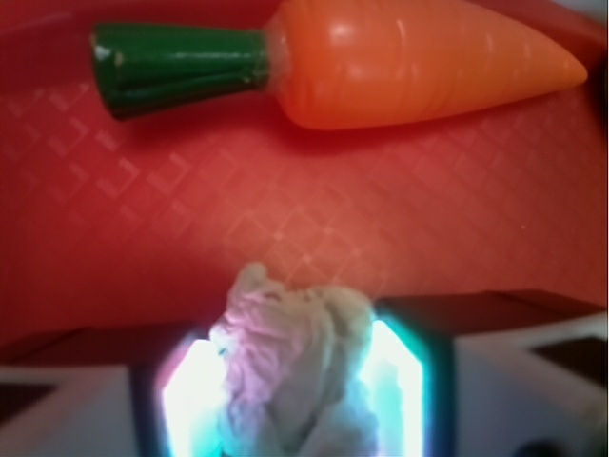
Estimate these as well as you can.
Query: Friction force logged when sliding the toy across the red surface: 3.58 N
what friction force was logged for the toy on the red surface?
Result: The logged friction force was 3.58 N.
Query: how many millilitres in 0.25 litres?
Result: 0.25 litres is 250 millilitres.
Query: Point 125,53 is how far from the camera? Answer in inches.
Result: 2.0 inches
Query: Tell me the distance from the viewpoint to point 188,256. Answer in inches.
Result: 2.7 inches
Query: Between point 590,180 and the point seen at 294,366, which is nearer the lens?
Result: the point seen at 294,366
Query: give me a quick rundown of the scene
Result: A plastic toy carrot lies on a red surface with a woven-looking texture. Below it, a crumpled pale piece of material sits between the gripper's jaws, with bright white and cyan light glowing on either side.
Query: Okay, how far behind the orange toy carrot seen at 418,63 does point 560,227 sit? Answer in inches.
Result: 1.0 inches
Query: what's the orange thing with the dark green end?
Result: A toy carrot.
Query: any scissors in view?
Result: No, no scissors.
